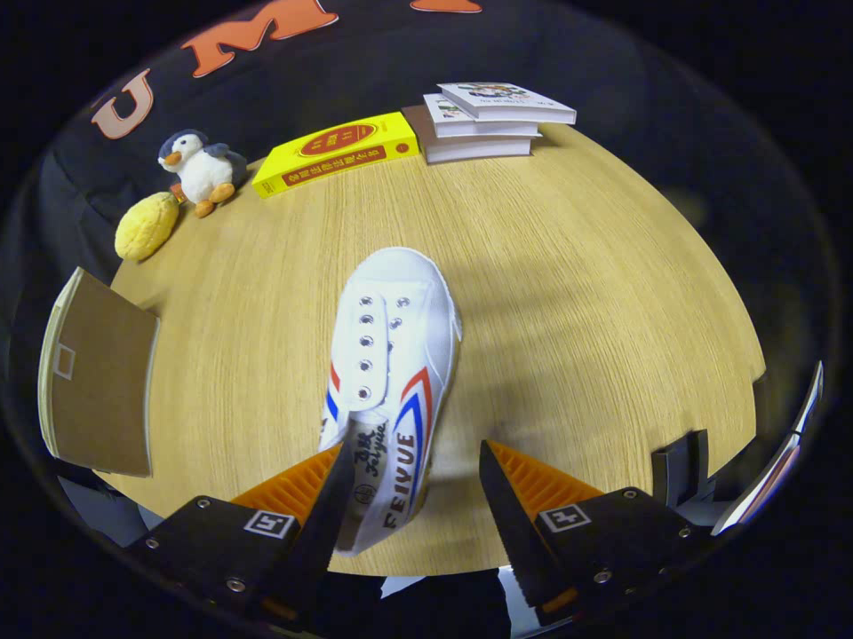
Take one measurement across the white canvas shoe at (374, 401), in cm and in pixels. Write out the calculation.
Actual size ≈ 6.7 cm
Endpoints: (326, 393), (440, 412)
Apparent size = sqrt((440 - 326)^2 + (412 - 393)^2) = 116 px
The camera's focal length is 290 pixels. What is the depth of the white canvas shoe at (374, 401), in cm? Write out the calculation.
Depth = focal length * actual size / apparent size = 290 * 6.7 / 116 = 16.8 cm
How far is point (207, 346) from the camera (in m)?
0.26
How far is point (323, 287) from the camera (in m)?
0.27
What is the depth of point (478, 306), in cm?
22.9
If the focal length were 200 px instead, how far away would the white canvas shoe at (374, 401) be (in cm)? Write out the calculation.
Depth = focal length * actual size / apparent size = 200 * 6.7 / 116 = 11.6 cm
